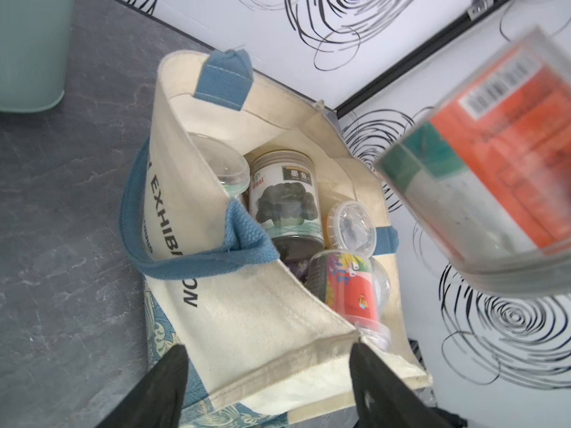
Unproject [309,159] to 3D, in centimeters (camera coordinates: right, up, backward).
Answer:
(2.6, 5.7, -27.5)

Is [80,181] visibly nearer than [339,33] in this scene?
Yes

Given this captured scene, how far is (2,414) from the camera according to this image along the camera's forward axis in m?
0.165

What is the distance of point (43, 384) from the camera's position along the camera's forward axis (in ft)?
0.603

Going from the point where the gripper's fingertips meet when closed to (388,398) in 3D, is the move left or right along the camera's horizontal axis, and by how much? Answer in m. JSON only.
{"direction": "right", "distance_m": 0.035}

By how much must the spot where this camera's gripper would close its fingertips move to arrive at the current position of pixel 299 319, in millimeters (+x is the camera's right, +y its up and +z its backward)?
(16, -7, -50)

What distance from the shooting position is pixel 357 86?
2.565 feet

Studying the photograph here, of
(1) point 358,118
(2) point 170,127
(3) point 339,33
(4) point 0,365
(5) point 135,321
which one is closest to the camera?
(2) point 170,127

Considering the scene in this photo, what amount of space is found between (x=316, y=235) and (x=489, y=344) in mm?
666

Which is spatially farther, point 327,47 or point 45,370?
point 327,47

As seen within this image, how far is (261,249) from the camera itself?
0.116 metres

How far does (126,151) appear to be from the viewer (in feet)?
0.950

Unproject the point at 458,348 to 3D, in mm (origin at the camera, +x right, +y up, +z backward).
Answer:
(453, -333, -668)

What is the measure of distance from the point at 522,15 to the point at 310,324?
824 mm

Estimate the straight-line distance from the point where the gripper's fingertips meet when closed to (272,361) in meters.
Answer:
0.085

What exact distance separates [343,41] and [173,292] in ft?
2.169

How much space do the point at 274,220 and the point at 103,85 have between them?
0.279m

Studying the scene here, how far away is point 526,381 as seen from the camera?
593 mm

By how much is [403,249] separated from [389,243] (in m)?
0.484

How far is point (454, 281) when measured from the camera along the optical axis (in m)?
0.671

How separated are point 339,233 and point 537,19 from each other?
27.83 inches

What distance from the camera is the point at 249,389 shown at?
6.94 inches

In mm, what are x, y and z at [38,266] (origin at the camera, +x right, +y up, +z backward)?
(-227, -45, -202)

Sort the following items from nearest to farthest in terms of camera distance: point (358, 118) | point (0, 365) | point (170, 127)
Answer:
point (170, 127)
point (0, 365)
point (358, 118)

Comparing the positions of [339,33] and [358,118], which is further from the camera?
[358,118]

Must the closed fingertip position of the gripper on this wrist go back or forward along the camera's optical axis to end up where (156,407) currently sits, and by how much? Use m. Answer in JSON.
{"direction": "back", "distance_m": 0.029}

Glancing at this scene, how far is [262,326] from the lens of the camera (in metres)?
0.160
